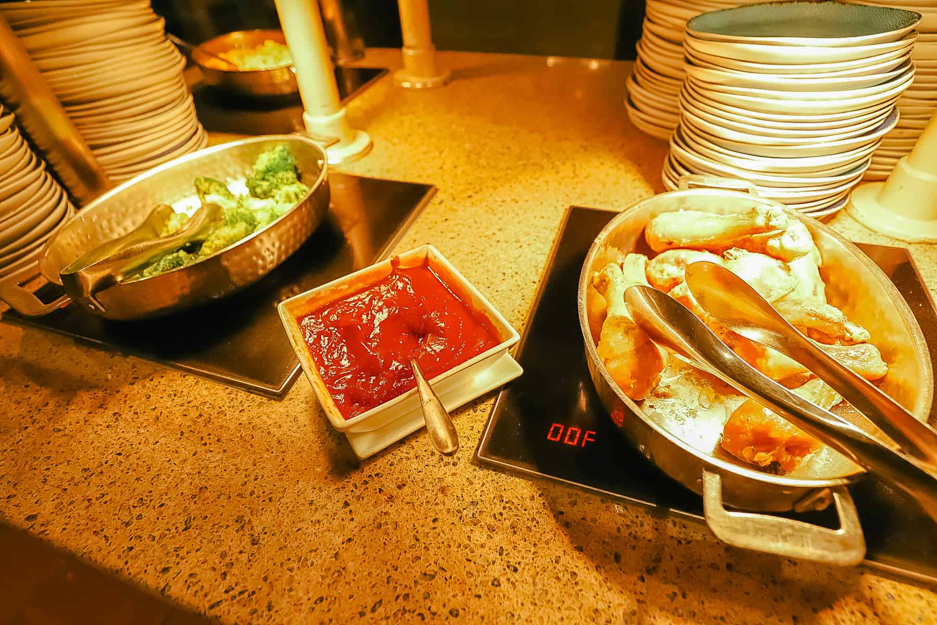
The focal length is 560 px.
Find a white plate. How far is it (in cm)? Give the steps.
Pixel: (796, 51)
Opposite edges: (685, 46), (910, 48)
Size in the image = sqrt((910 - 685)^2 + (48 - 46)^2) = 225 px
Physical size: about 22.7 cm
Depth = focal length * physical size / size in the image = 560 * 22.7 / 225 = 56.5 cm
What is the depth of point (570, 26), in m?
1.145
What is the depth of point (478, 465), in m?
0.504
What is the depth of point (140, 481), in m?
0.506
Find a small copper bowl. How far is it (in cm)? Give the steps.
Pixel: (245, 76)
Opposite edges: (194, 49), (298, 86)
Size in the image = sqrt((298 - 194)^2 + (86 - 49)^2) = 110 px
Physical size: about 20.6 cm
Depth = focal length * physical size / size in the image = 560 * 20.6 / 110 = 104.9 cm
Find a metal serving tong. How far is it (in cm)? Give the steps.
Pixel: (136, 250)
Opposite edges: (63, 284), (220, 207)
Size in the image = sqrt((220 - 63)^2 + (284 - 207)^2) = 175 px
Physical size: about 18.5 cm
Depth = focal length * physical size / size in the image = 560 * 18.5 / 175 = 59.2 cm
